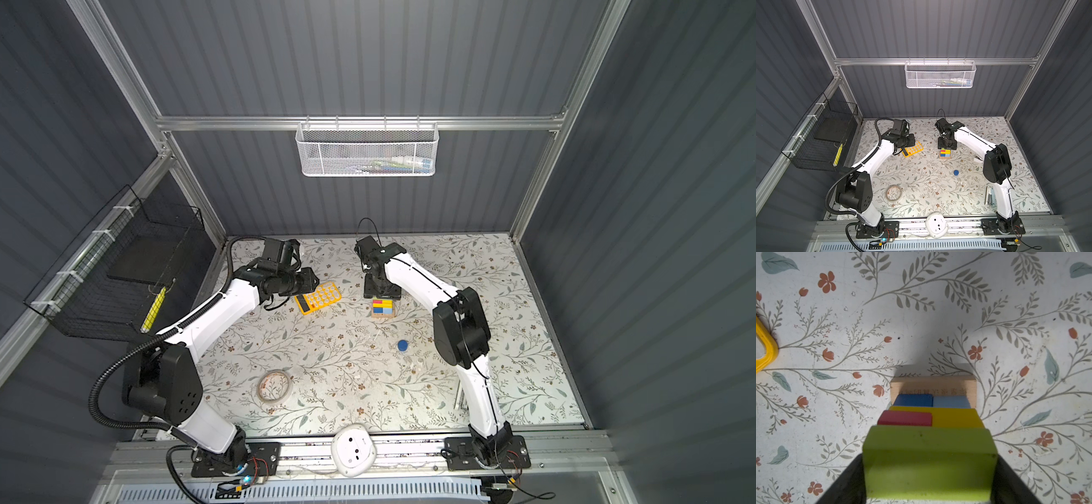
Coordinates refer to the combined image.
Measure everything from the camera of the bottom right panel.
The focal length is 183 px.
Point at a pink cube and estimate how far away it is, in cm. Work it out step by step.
Location: (905, 418)
Edge pixels: (879, 417), (932, 418)
Size in pixels = √((932 - 879)² + (418 - 417)²) = 53 px
True size ≈ 3.0 cm
Distance from the camera = focal length × true size / size in pixels = 183 × 3.0 / 53 = 10.4 cm
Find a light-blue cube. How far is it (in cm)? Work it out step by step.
Location: (951, 401)
Edge pixels: (933, 401), (969, 402)
Size in pixels = √((969 - 933)² + (402 - 401)²) = 36 px
True size ≈ 2.9 cm
Distance from the camera = focal length × true size / size in pixels = 183 × 2.9 / 36 = 14.7 cm
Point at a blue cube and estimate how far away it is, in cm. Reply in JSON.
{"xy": [912, 400], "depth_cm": 14.7}
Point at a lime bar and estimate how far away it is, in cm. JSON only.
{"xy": [929, 460], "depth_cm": 8.1}
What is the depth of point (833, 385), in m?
0.177
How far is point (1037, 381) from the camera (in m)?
0.168
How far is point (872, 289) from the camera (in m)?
0.160
